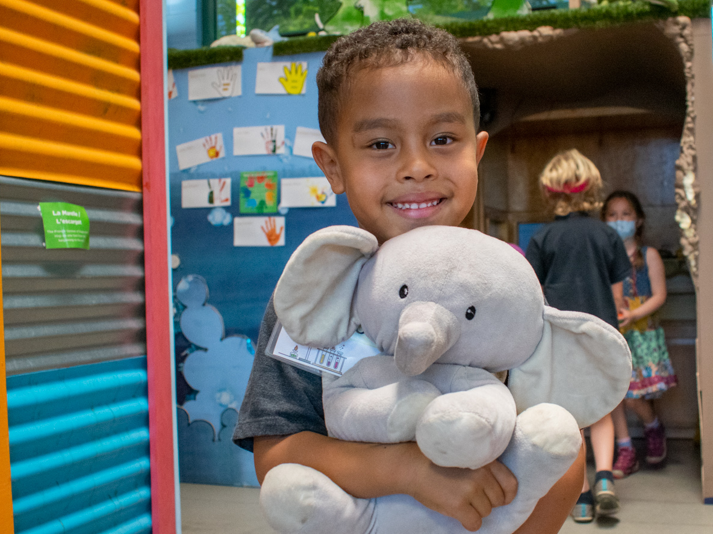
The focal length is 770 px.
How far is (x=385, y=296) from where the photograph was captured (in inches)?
32.1

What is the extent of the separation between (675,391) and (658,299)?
0.86m

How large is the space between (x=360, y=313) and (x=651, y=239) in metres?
4.15

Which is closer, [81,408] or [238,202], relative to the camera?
[81,408]

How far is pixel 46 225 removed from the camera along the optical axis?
1.94m

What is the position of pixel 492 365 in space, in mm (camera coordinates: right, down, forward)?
(148, 107, 826)

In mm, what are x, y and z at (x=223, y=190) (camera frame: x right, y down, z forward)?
(-634, -364, 3793)

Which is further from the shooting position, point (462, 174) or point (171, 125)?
point (171, 125)

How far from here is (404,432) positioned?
770 millimetres

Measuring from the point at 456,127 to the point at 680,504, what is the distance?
9.26 ft

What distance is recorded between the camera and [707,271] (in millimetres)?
3121

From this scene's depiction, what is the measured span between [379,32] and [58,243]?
4.25ft

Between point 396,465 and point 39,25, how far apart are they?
5.37ft

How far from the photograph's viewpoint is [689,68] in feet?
10.3

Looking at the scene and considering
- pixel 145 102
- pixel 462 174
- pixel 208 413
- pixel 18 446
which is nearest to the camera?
pixel 462 174

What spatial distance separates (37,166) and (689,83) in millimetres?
2520

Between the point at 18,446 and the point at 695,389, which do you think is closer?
the point at 18,446

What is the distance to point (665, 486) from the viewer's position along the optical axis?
3.43m

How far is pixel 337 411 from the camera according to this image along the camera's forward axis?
0.83m

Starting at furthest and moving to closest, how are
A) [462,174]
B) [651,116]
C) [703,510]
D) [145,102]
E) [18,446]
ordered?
[651,116]
[703,510]
[145,102]
[18,446]
[462,174]

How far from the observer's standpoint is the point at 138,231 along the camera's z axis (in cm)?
230

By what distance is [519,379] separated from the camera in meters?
0.84

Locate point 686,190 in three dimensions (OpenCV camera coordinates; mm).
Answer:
(1374, -320, 3115)
